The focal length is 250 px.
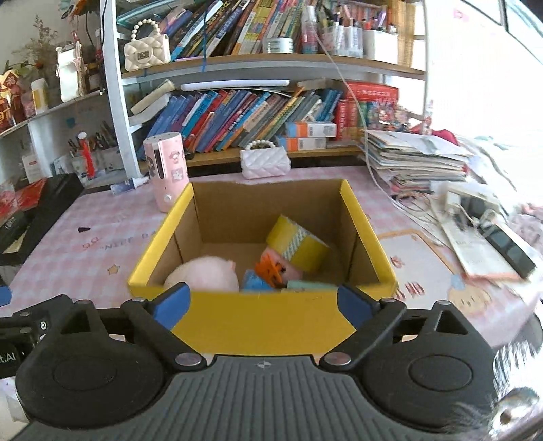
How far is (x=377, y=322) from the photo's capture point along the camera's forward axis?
72mm

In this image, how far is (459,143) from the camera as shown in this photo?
0.679 m

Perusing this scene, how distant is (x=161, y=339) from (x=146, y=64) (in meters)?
0.693

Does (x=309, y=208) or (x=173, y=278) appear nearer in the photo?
(x=173, y=278)

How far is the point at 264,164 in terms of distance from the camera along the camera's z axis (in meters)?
0.634

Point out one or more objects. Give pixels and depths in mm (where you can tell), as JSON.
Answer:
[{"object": "yellow cardboard box", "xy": [264, 323], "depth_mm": 216}, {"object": "orange clip", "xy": [269, 269], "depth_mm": 328}, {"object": "white quilted purse", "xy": [264, 163], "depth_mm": 636}, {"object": "pink plush toy", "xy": [203, 272], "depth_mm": 274}, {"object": "phone", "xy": [509, 244]}, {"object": "yellow tape roll", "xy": [295, 245], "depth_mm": 317}]

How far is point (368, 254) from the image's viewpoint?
0.253 meters

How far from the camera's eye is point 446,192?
0.477 m

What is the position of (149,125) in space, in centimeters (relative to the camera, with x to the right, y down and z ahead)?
(-34.9, -31.1, 68.8)

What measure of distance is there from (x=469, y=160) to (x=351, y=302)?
68.0 centimetres

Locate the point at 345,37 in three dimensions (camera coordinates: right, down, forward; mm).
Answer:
(226, -511, 522)

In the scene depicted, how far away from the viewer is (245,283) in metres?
0.321

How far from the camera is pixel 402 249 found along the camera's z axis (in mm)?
400

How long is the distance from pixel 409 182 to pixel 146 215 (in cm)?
64.2

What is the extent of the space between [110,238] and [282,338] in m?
0.421

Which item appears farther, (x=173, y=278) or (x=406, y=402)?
(x=173, y=278)

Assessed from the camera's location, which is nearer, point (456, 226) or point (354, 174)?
point (456, 226)

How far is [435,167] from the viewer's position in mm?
527
